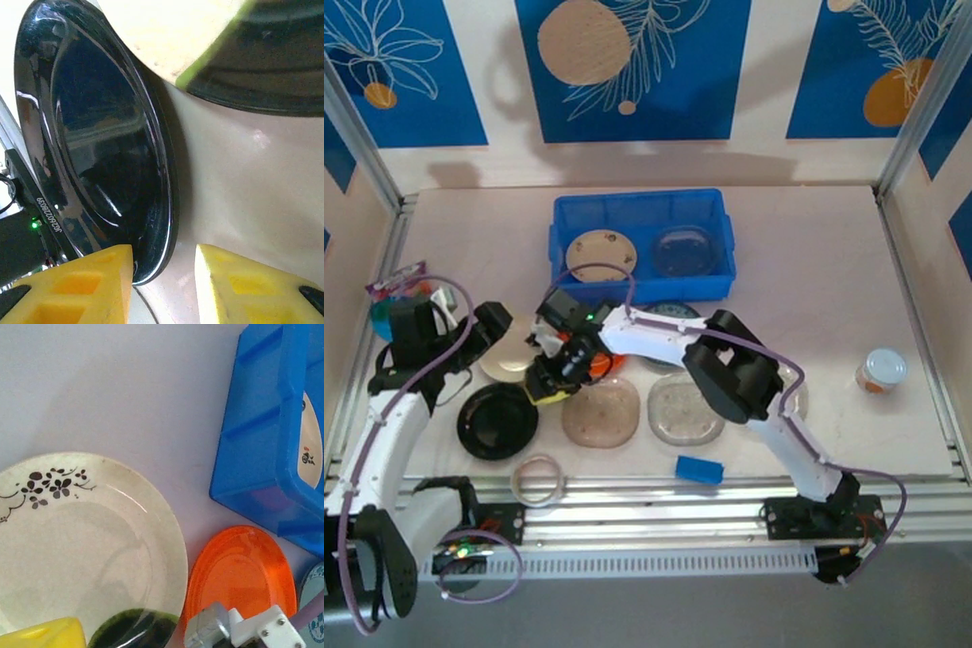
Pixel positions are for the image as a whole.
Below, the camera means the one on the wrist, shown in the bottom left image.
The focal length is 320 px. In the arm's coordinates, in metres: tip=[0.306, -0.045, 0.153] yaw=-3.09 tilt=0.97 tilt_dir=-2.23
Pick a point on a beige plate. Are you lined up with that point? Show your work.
Beige plate: pixel (60, 556)
Going straight down, the gripper lands at: (57, 611)
Offset right in the picture ~ -0.001 m
Offset up in the picture ~ 0.033 m
Picture right, in the arm's axes = (cos(yaw), sin(yaw)) = (cos(-3.09), sin(-3.09)) = (-0.999, -0.052)
Picture up, in the arm's axes = (-sin(yaw), cos(yaw)) = (0.052, -0.999)
Move = offset right * picture right + offset up * picture up = -0.001 * (-0.999, -0.052) + 0.033 * (0.052, -0.999) = (0.003, -0.033) m
Goal = tip + move = (0.306, -0.045) + (0.003, -0.033) = (0.309, -0.078) m
Length of the move = sqrt(0.003**2 + (-0.033)**2) = 0.033 m
Lined up (within 0.02 m)? 0.033 >= 0.02, so no
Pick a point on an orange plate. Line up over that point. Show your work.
Orange plate: pixel (240, 581)
Going straight down, the gripper lands at: (57, 611)
Offset right in the picture ~ 0.161 m
Offset up in the picture ~ 0.019 m
Picture right, in the arm's axes = (cos(yaw), sin(yaw)) = (cos(-3.09), sin(-3.09)) = (-0.999, -0.052)
Picture up, in the arm's axes = (-sin(yaw), cos(yaw)) = (0.052, -0.999)
Move = offset right * picture right + offset up * picture up = 0.161 * (-0.999, -0.052) + 0.019 * (0.052, -0.999) = (-0.160, -0.027) m
Goal = tip + move = (0.306, -0.045) + (-0.160, -0.027) = (0.146, -0.072) m
Length of the move = sqrt((-0.160)**2 + (-0.027)**2) = 0.162 m
Lined up before moving (within 0.02 m)? 0.162 >= 0.02, so no
